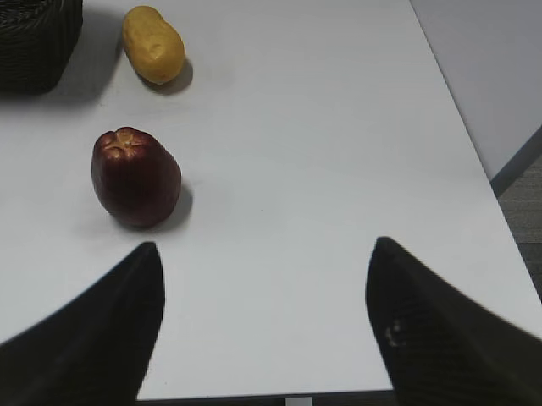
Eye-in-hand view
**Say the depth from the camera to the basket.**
The z-distance from the camera to the basket is 40.4 centimeters.

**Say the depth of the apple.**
The z-distance from the camera to the apple is 32.8 centimeters.

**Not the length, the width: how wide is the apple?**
The estimated width of the apple is 8.5 centimeters.

